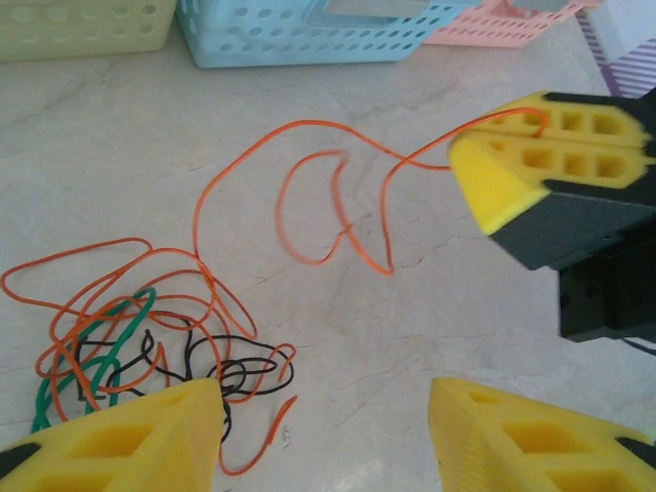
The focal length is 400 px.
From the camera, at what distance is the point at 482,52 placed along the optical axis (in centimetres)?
43.0

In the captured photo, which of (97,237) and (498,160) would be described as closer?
(498,160)

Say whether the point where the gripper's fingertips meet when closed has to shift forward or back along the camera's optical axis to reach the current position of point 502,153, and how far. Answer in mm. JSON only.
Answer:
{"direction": "forward", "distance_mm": 51}

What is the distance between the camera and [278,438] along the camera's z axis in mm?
225

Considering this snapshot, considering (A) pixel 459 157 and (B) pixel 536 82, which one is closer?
(A) pixel 459 157

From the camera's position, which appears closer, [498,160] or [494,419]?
[494,419]

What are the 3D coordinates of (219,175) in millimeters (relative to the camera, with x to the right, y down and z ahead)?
(-64, -45, 252)

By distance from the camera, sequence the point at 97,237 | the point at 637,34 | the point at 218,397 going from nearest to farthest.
the point at 218,397 → the point at 97,237 → the point at 637,34

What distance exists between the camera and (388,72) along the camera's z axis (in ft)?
1.15

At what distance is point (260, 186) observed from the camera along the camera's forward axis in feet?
0.86

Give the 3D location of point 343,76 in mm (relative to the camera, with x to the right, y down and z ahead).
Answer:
(18, -138, 325)

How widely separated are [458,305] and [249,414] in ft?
0.59

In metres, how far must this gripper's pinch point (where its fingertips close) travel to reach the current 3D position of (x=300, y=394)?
0.15

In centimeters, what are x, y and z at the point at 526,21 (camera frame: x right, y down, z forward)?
(20.2, -22.4, 39.4)

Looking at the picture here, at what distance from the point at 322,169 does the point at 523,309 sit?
0.21 m

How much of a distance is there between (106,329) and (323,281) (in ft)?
0.42

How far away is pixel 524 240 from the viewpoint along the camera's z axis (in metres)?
0.16

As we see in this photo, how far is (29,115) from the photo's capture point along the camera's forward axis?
0.692ft

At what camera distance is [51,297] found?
0.19 metres

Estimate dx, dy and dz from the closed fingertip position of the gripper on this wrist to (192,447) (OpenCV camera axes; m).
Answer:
(-0.025, 0.002, -0.018)

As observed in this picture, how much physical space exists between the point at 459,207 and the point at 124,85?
0.27 metres

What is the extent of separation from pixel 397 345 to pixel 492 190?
0.517 ft

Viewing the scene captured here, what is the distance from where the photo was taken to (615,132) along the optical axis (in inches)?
5.74

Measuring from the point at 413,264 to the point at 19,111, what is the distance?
26.1 centimetres

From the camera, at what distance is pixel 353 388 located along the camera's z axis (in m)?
0.25

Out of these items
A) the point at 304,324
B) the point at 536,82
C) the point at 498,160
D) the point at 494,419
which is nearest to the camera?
the point at 494,419

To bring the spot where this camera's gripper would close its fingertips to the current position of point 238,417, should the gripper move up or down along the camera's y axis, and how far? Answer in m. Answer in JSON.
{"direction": "down", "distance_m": 0.057}
